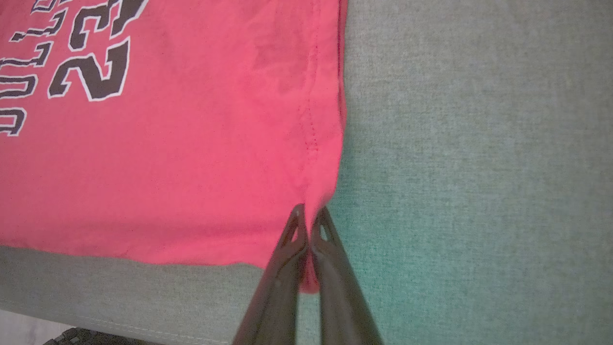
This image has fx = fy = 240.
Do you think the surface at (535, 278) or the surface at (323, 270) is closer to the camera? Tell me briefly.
Closer: the surface at (323, 270)

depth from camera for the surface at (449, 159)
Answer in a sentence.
The surface at (449, 159) sits about 12.5 cm away.

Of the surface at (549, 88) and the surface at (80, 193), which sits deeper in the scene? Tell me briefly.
Looks like the surface at (80, 193).

